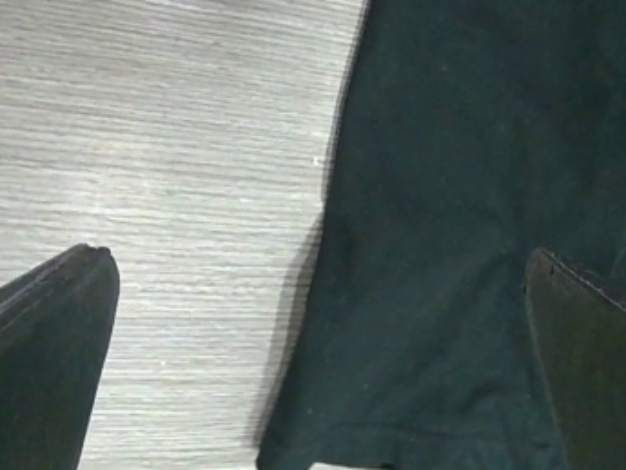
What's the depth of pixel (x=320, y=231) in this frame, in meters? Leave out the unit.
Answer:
0.293
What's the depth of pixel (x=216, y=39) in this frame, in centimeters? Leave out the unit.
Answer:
25.0
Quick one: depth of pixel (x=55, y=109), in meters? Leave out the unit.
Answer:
0.242
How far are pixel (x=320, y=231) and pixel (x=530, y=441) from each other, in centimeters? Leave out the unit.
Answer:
16.8
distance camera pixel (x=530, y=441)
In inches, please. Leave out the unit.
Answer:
14.4
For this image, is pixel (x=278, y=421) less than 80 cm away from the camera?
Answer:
Yes
